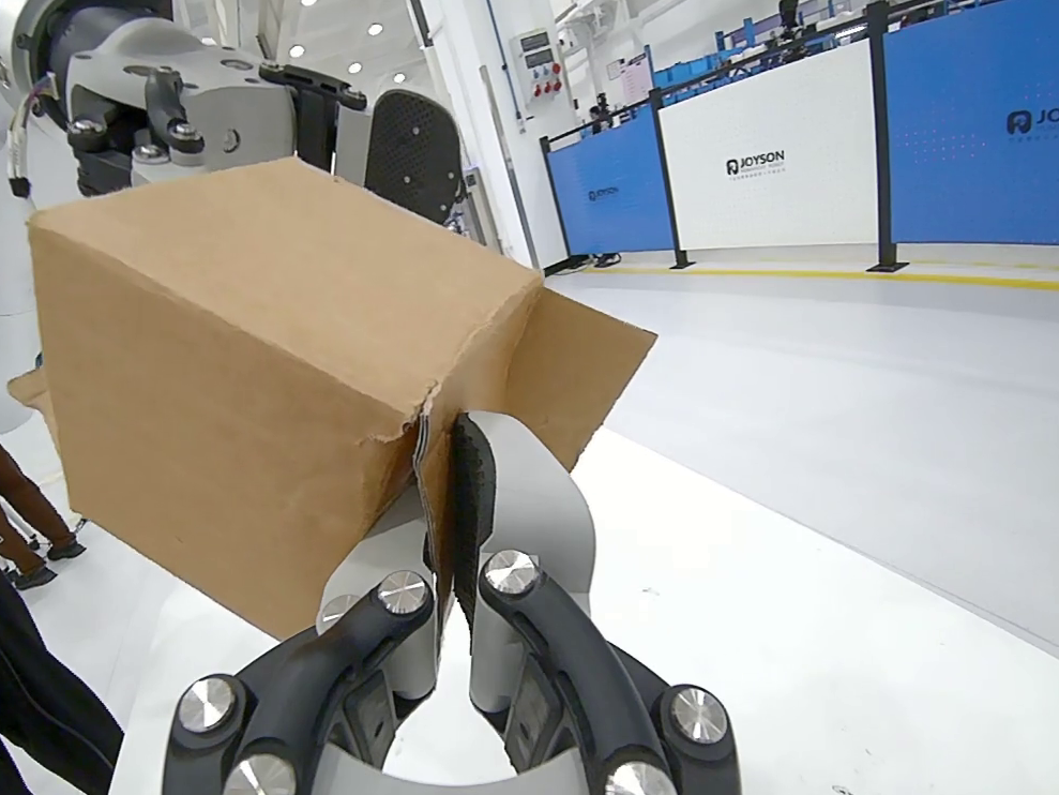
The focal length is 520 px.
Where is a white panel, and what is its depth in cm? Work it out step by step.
Pixel: (759, 207)
Edges: (763, 72), (777, 246)
Span in the image = √((777 − 763)² + (246 − 72)²) = 175 px
Actual span ≈ 93.8 cm
Distance from the camera = focal length × actual span / span in the image = 520 × 93.8 / 175 = 278.7 cm
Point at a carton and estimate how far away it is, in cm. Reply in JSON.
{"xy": [244, 364], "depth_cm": 9.2}
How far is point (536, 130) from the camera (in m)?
4.03
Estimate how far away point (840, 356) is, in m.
2.00
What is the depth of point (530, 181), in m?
4.18
